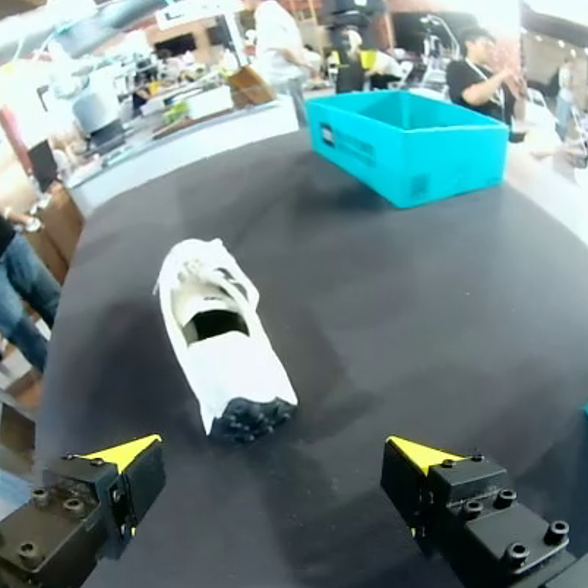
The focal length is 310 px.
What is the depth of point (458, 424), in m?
0.243
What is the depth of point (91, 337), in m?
0.414
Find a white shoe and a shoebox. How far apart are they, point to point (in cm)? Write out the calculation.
White shoe: at (234, 373), depth ≈ 22.2 cm
Shoebox: at (420, 149), depth ≈ 37.6 cm
Offset across the image ≈ 40.2 cm
Depth offset = 37.6 − 22.2 = 15.4 cm
Distance = √(offset across the image² + depth offset²) = √(40.2² + 15.4²) = 43.0 cm
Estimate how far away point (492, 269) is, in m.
0.346
